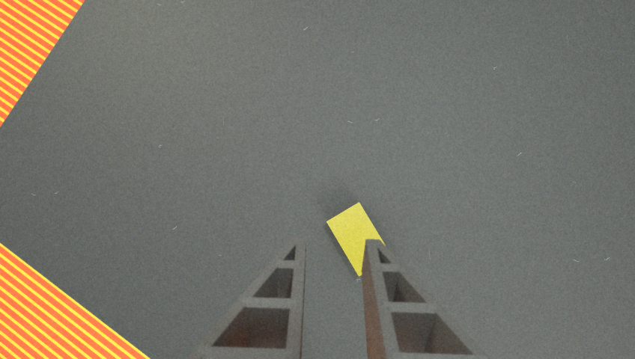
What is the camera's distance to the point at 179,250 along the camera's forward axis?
0.429 metres

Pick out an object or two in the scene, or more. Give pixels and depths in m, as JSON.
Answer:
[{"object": "block", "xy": [353, 233], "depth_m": 0.389}]

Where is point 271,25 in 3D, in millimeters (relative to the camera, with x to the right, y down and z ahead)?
(-50, -169, 441)

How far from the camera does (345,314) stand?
0.405m

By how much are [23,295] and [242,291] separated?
1426 millimetres

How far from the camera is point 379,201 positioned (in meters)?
0.412

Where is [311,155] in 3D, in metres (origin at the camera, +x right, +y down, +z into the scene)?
(-0.007, -0.025, 0.423)

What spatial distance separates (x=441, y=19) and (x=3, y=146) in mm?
508

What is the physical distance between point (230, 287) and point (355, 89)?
24.5 cm

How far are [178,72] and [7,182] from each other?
0.233m

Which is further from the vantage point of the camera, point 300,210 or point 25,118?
point 25,118

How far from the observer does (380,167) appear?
16.32 inches

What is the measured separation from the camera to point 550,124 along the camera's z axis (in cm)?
40.0

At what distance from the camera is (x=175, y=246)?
43.0cm

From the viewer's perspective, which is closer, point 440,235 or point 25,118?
point 440,235

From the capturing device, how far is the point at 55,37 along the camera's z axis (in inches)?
59.24

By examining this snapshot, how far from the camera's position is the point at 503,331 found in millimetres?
388

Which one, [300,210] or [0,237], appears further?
[0,237]
